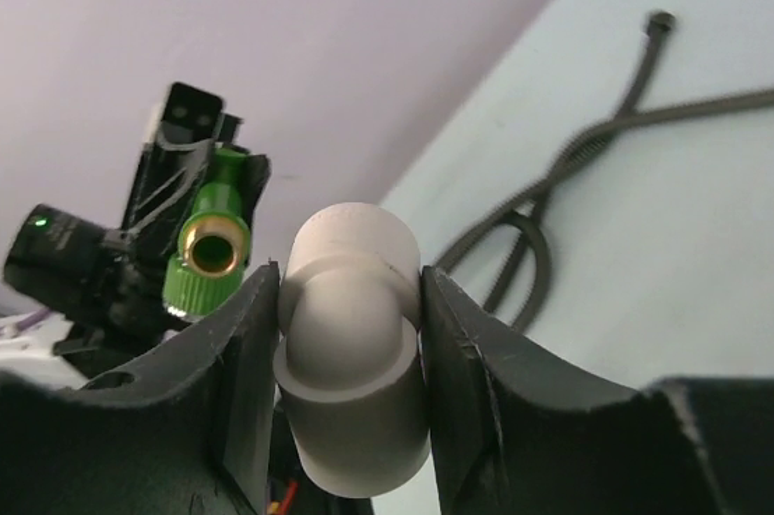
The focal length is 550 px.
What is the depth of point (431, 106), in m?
0.776
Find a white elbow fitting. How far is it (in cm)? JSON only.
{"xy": [345, 362], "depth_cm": 11.8}
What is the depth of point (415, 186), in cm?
71.5
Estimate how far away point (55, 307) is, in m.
0.380
